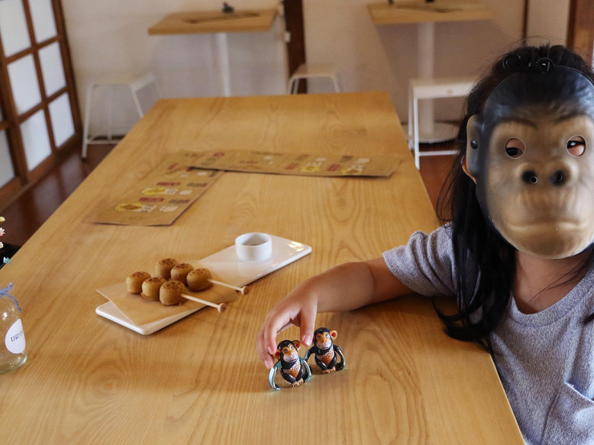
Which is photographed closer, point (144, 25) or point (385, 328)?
point (385, 328)

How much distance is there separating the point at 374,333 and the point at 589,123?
422 millimetres

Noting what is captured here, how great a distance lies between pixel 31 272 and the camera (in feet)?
4.12

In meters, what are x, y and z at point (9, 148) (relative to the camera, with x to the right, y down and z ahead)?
(-1.62, -0.42, 3.93)

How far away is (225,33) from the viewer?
4.27 m

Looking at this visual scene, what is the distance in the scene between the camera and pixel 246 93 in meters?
4.89

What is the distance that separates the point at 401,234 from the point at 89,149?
3834 millimetres

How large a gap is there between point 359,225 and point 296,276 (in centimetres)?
24

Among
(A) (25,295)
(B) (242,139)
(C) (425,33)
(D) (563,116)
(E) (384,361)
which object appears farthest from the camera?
(C) (425,33)

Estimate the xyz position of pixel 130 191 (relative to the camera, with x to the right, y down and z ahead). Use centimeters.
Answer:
(-40, -7, 165)

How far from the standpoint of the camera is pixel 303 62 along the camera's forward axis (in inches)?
187

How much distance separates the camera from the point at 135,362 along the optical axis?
96 centimetres

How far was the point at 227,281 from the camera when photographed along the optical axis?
117 cm

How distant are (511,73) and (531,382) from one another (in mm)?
418

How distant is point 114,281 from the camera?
120cm

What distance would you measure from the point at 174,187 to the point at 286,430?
0.95 meters

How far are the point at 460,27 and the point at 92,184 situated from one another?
3461mm

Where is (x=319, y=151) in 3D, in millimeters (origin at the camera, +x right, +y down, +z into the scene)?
(61, -197, 1876)

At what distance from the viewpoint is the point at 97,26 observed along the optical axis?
478cm

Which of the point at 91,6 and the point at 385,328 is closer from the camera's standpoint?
the point at 385,328

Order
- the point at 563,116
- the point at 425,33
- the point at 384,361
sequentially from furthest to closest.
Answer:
the point at 425,33
the point at 384,361
the point at 563,116

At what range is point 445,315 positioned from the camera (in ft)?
3.35
